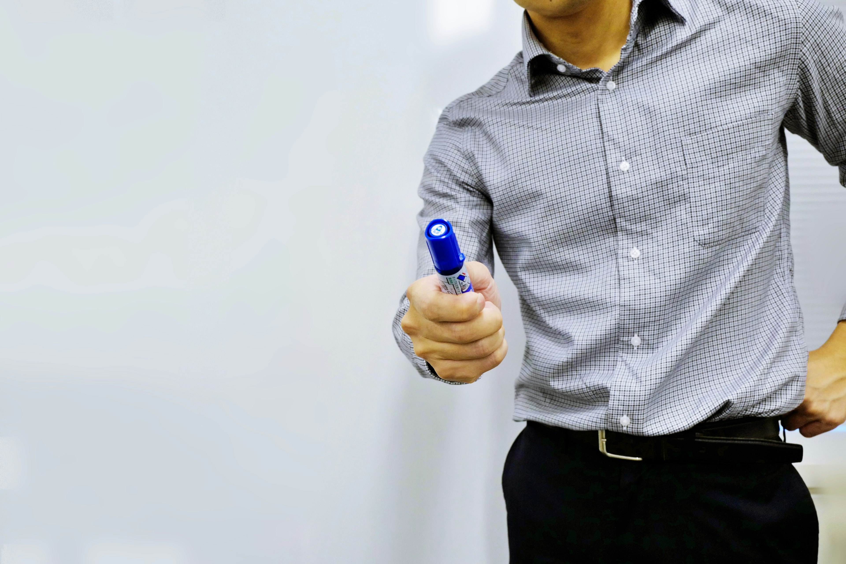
### How wide is the black belt, so I know how far to open the claw, in centimeters?
4

### What's the straight distance from the shirt chest pocket @ [728, 178] over to the black belt @ [699, 442], in centimeters?
28

### Next: overall length of the shirt chest pocket. In centimeters, please.
14

### What depth would a depth sensor at the camera report for the blue marker @ [448, 257], in centimeters?
64

